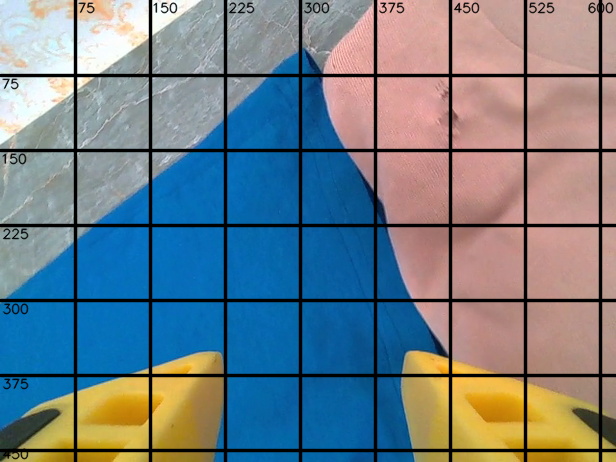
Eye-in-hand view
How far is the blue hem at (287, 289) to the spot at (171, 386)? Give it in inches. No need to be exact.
4 in
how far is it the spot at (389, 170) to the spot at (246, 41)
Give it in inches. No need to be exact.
5 in
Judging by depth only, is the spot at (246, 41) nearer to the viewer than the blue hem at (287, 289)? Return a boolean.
False
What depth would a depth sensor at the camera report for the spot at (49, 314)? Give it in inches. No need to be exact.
9 in
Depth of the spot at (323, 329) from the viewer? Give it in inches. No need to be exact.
6 in
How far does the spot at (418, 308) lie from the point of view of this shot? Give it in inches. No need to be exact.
5 in
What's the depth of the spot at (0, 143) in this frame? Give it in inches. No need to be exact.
11 in
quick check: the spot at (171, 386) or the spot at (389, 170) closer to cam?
The spot at (171, 386)
